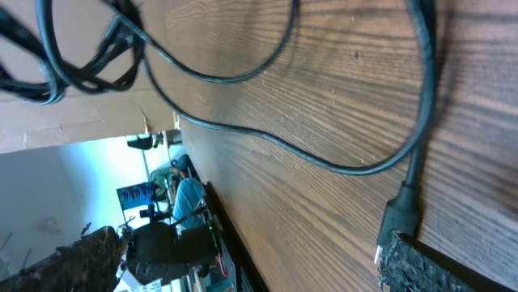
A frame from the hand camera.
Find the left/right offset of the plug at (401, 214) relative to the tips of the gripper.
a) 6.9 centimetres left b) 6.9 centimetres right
b
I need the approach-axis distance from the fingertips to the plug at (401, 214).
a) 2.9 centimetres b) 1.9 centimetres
a
